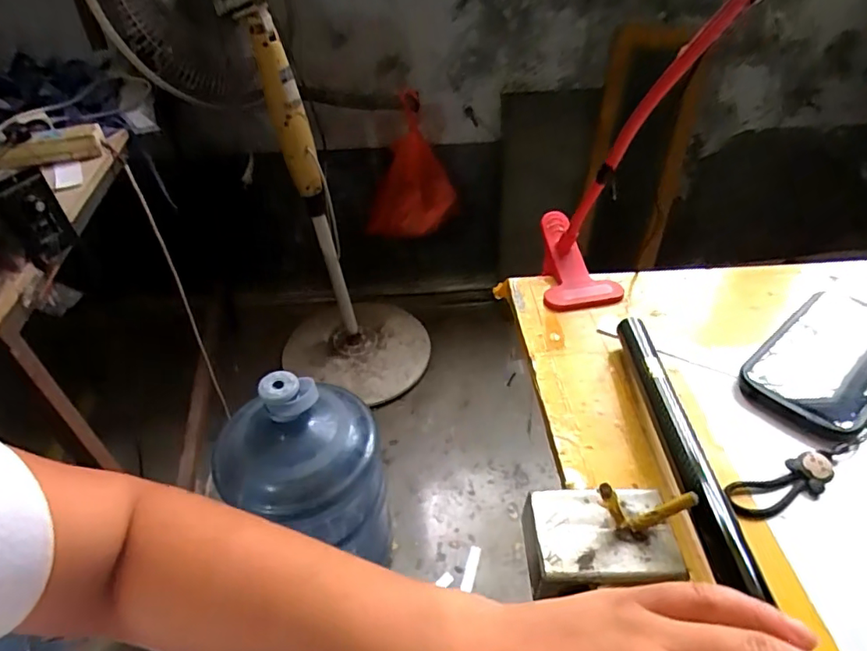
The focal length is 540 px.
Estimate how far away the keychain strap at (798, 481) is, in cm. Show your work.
Endpoints: (732, 507), (834, 464)
Physical size ≈ 7.0 cm
Size in the image = √((834 - 732)² + (507 - 464)²) = 111 px
Distance = focal length × physical size / size in the image = 540 × 7.0 / 111 = 34.1 cm
